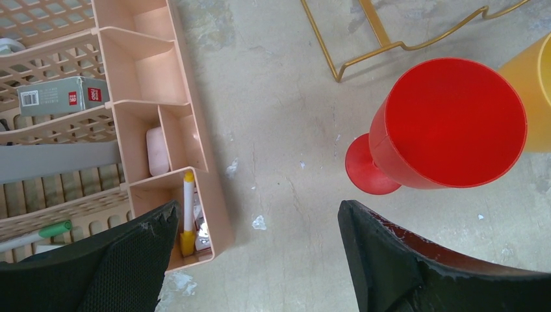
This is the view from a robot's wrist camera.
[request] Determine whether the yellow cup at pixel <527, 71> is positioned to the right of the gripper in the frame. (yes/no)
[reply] yes
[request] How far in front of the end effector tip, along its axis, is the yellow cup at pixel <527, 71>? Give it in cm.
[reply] 8 centimetres
